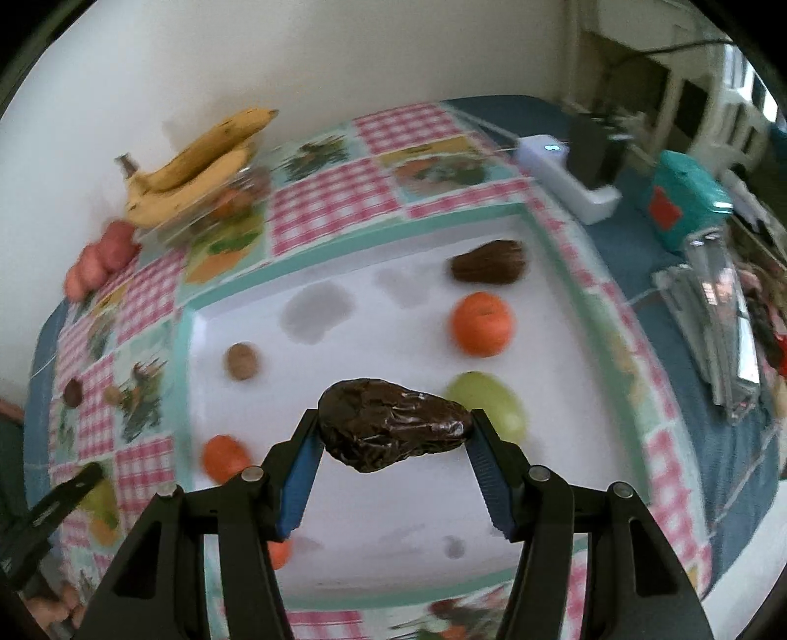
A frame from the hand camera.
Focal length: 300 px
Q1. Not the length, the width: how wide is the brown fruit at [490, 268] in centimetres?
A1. Approx. 2.8 cm.

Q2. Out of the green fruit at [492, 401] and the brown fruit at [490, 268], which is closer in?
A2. The green fruit.

